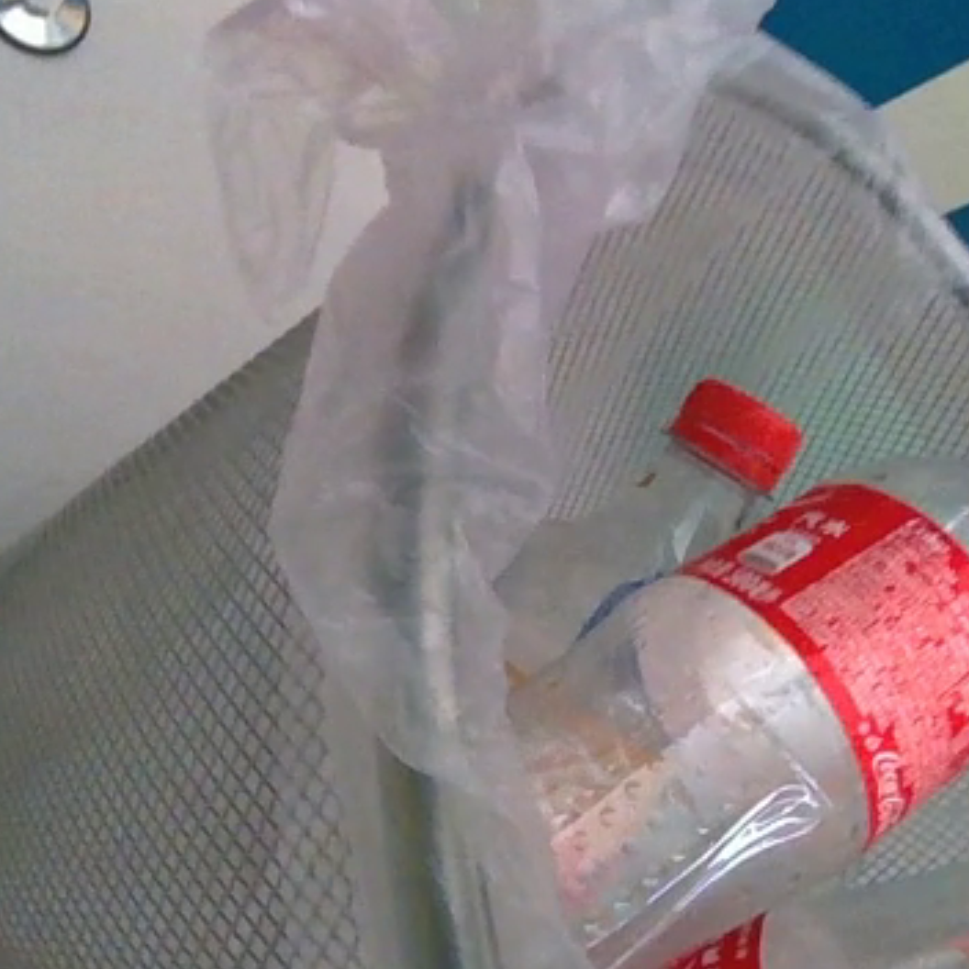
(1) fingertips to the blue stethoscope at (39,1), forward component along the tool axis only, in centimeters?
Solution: about 38.9 cm
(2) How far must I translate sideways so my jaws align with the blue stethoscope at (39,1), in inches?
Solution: 6.7 in left
